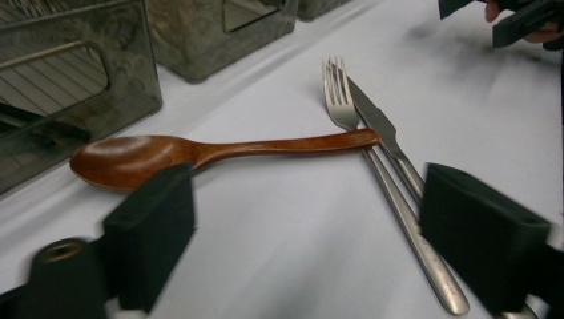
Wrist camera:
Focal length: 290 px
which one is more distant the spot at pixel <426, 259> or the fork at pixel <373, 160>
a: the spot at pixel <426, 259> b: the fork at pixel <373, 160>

b

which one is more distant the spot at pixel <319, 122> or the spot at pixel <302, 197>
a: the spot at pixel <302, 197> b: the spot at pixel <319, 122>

b

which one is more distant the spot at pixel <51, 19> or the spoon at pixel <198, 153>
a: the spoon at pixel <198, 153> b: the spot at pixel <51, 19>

a

